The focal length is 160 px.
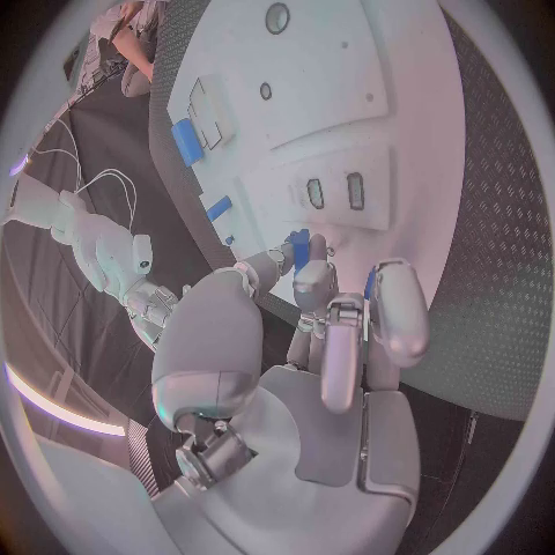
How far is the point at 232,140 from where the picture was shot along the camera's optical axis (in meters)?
0.16

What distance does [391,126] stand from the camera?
6.5 centimetres

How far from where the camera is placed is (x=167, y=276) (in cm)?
97.0

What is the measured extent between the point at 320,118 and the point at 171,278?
1231 millimetres

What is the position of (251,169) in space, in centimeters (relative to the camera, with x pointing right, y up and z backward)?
(-3.4, 10.6, -17.0)

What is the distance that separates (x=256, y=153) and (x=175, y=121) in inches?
8.76

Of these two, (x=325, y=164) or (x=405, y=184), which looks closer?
(x=405, y=184)

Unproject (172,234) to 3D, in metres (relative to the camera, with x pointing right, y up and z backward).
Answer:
(-0.752, 0.254, -0.942)

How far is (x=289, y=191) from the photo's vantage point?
0.491 feet

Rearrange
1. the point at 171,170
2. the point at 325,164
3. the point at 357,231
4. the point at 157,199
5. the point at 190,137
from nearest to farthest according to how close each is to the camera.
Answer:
the point at 325,164 → the point at 357,231 → the point at 190,137 → the point at 171,170 → the point at 157,199

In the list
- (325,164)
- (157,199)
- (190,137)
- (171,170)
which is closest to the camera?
(325,164)

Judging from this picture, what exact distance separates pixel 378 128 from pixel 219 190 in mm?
235

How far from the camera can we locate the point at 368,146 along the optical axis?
0.265 feet

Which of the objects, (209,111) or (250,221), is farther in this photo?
(250,221)

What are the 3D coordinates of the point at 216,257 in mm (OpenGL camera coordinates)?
(-218, 61, -518)

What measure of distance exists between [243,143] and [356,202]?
13.4 centimetres

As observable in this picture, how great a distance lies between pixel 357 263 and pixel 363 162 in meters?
0.09

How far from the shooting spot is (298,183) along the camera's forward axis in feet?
0.45

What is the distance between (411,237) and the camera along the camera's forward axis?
0.10 meters

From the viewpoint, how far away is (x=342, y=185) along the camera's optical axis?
0.356 ft

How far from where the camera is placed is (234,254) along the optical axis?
0.39 m

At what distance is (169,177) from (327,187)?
0.54 metres

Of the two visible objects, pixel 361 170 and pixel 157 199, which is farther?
pixel 157 199
